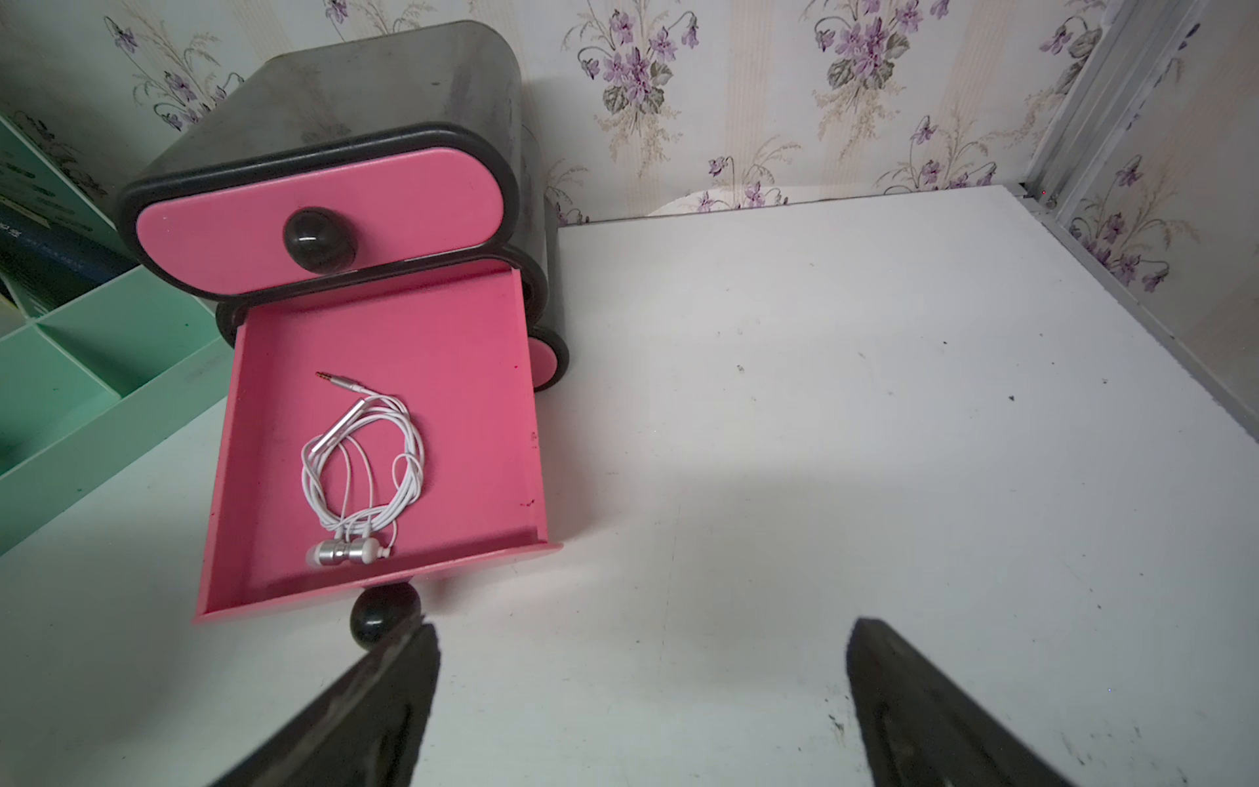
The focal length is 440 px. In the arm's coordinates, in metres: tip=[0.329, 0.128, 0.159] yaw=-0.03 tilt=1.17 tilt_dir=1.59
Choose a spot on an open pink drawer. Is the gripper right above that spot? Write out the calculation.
Open pink drawer: at (410, 320)
Going straight down, the gripper lands at: (670, 725)
Offset right in the image ~ -0.156 m
Offset up in the image ~ 0.195 m
Image right, in the arm's axes = (cos(yaw), sin(yaw)) = (cos(-0.03), sin(-0.03)) = (1.000, -0.030)
Image up, in the arm's axes = (-sin(yaw), cos(yaw)) = (0.030, 1.000)
Move = offset right * image right + offset up * image up = -0.156 * (1.000, -0.030) + 0.195 * (0.030, 1.000) = (-0.150, 0.200) m
Goal = tip + move = (0.329, 0.128) + (-0.150, 0.200) = (0.179, 0.328) m
Distance to move = sqrt((-0.150)**2 + 0.200**2) = 0.250 m
Lined up (within 0.02 m)? 0.250 >= 0.02, so no
